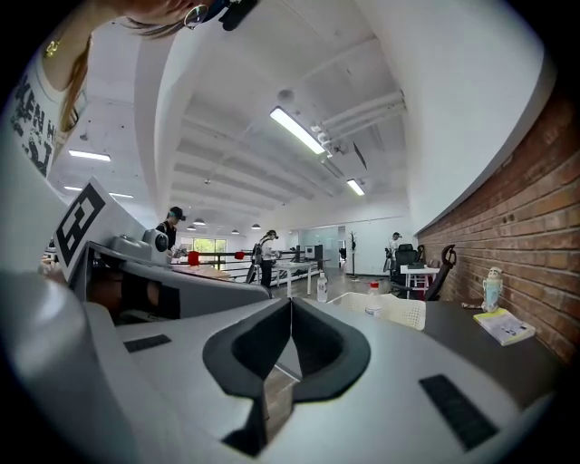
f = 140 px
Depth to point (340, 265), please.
5.48 m.
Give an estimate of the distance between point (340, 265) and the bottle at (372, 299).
5.44 m.
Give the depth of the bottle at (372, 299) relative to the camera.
0.46 m.
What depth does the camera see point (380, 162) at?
2.93 m.
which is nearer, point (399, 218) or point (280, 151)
Point (280, 151).
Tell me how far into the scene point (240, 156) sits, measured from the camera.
3.43 m.
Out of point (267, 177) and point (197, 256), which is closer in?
Point (197, 256).
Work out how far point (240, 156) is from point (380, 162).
3.73 m.
